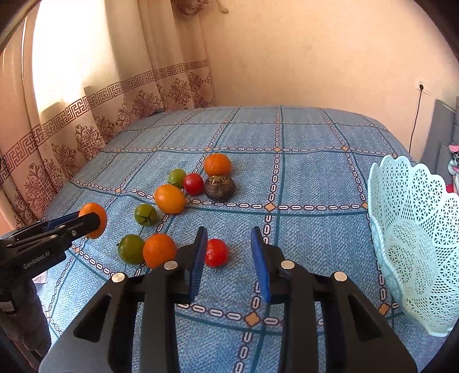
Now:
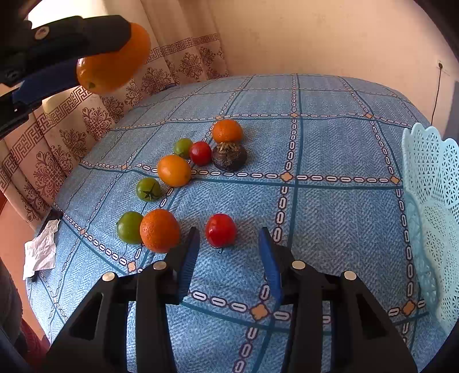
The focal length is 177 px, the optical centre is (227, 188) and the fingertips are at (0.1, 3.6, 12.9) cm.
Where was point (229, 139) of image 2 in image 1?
[219, 172]
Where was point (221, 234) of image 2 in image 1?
[217, 255]
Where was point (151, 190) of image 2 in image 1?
[149, 215]
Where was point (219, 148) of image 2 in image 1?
[211, 181]
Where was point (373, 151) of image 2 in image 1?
[347, 181]
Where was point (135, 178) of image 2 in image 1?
[131, 203]
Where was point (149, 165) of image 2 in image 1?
[144, 191]
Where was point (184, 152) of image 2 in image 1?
[178, 182]
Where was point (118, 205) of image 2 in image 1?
[114, 227]
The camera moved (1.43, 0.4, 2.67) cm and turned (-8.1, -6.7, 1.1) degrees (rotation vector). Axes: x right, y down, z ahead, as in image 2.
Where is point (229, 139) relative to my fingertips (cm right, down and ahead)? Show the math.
Match in image 1: (219, 172)
Lens distortion: small
Without the rotation = (219, 172) rotated by (8.1, 6.7, -1.1) degrees = (239, 146)
Parallax in x = 239 - 229 = 10 px
Pixels from centre = 239 - 227 = 12 px
Depth = (focal length * move right - pixels from centre * move ahead) / parallax = (177 * 1.43 - 12 * 2.67) / 10 = (253.11 - 32.04) / 10 = 221.07 / 10 = 22.1 cm
Right of the camera ~ 0.3 cm
Down from the camera ~ -6.3 cm
From the fingertips = (right, down, depth) - fingertips = (0.3, -6.3, 22.1) - (0.1, 3.6, 12.9) = (0.2, -9.9, 9.2) cm
Would the fingertips close on that exact spot? no
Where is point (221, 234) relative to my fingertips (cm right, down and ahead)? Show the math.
Match in image 1: (217, 255)
Lens distortion: small
Without the rotation = (217, 255) rotated by (8.1, 6.7, -1.1) degrees = (239, 228)
Parallax in x = 239 - 221 = 18 px
Pixels from centre = 239 - 227 = 12 px
Depth = (focal length * move right - pixels from centre * move ahead) / parallax = (177 * 1.43 - 12 * 2.67) / 18 = (253.11 - 32.04) / 18 = 221.07 / 18 = 12.3 cm
Right of the camera = (x - centre x) * depth / focal length = (221 - 227) * 12.3 / 177 = -0.4 cm
Down from the camera = (y - centre y) * depth / focal length = (234 - 188) * 12.3 / 177 = 3.2 cm
From the fingertips = (right, down, depth) - fingertips = (-0.4, 3.2, 12.3) - (0.1, 3.6, 12.9) = (-0.5, -0.4, -0.6) cm
Would the fingertips close on that exact spot? yes
